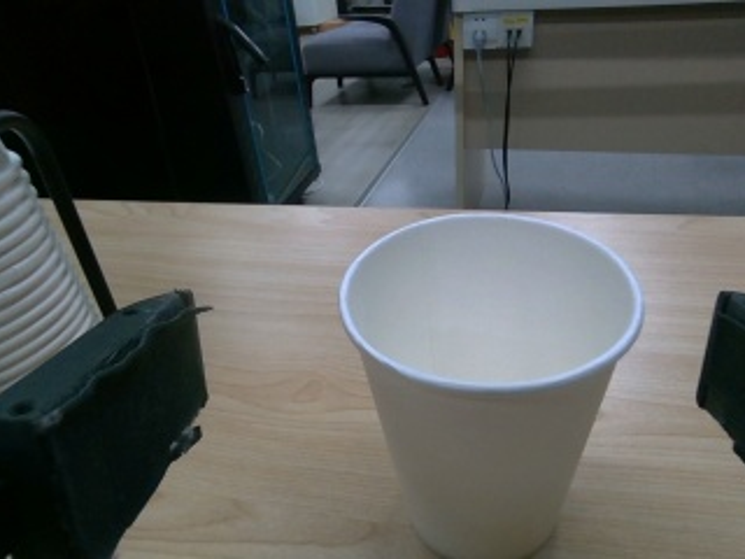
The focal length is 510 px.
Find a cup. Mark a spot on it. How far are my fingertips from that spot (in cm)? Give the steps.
Where the fingertips would meet: pixel (448, 308), depth ≈ 11.2 cm
Cup: pixel (494, 301), depth ≈ 17.0 cm
Forward = object depth - fingertip depth = 17.0 - 11.2 = 5.8 cm
Right of the fingertips ≈ 2.0 cm
Down from the fingertips ≈ 0.1 cm
Straight-line distance = √(forward² + right² + down²) = √(5.8² + 2.0² + 0.1²) = 6.1 cm
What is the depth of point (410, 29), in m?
3.061
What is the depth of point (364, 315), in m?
0.138
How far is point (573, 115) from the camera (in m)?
1.311
